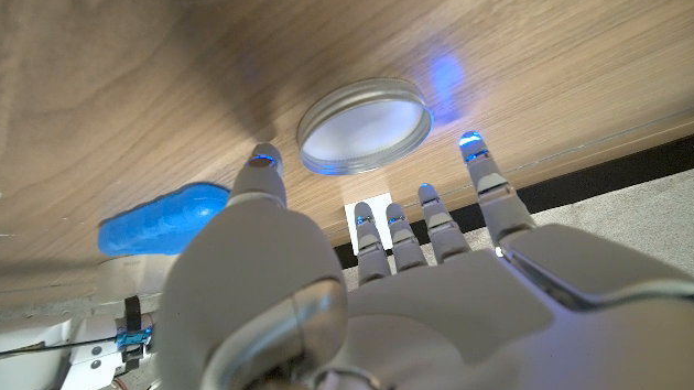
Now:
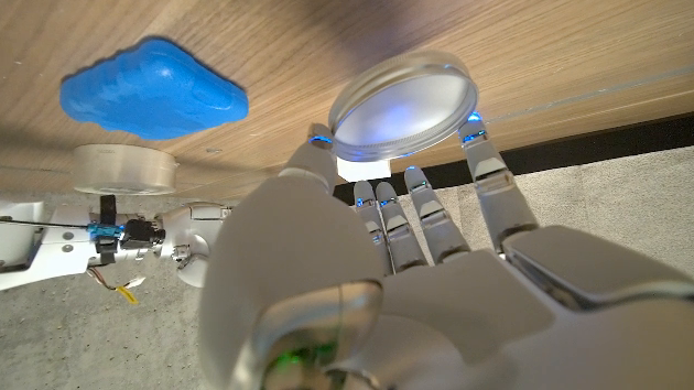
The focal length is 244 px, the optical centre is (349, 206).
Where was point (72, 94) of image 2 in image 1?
[110, 236]
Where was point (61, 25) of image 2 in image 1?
[114, 190]
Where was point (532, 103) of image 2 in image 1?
[521, 164]
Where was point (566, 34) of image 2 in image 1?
[546, 123]
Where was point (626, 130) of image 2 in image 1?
[605, 167]
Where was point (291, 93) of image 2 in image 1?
[308, 194]
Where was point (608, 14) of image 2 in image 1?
[578, 108]
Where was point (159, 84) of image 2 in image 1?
[197, 221]
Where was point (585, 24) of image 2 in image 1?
[561, 116]
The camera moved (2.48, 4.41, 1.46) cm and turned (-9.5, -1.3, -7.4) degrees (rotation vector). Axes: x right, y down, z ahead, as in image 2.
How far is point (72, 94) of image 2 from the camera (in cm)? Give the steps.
Match in image 1: (110, 236)
Lens distortion: small, but non-square pixels can throw off triangulation
Estimated depth ≈ 18.8 cm
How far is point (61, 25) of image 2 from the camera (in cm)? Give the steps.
Match in image 1: (114, 190)
Lens distortion: small, but non-square pixels can throw off triangulation
Estimated depth ≈ 15.0 cm
